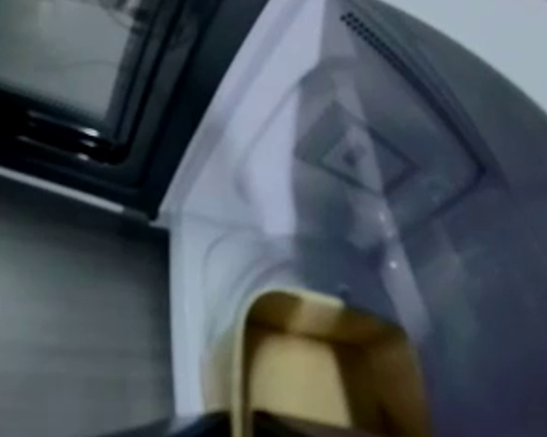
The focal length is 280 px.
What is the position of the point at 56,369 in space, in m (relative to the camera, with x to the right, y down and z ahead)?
(-0.135, 0.090, 0.126)

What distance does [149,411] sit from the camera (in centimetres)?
14.4

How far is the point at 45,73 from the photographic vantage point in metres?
0.149

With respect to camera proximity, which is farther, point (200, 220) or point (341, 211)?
point (341, 211)

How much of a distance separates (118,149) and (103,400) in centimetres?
18.0

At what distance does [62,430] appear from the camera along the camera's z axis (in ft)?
0.342

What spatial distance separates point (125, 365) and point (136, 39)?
0.685 feet

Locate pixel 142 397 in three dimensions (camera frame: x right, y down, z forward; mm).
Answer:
(-86, 117, 147)

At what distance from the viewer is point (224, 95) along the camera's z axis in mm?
166

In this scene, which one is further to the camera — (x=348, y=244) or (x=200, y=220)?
(x=348, y=244)

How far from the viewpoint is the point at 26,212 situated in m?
0.174

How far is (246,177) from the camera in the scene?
220mm

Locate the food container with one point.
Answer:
[335, 374]

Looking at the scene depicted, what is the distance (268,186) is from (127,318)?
15.5 centimetres

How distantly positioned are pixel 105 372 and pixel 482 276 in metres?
0.349

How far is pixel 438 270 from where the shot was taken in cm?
29.9

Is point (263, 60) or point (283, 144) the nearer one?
point (263, 60)

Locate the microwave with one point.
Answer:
(546, 274)

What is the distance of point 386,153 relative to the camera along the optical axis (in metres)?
0.259
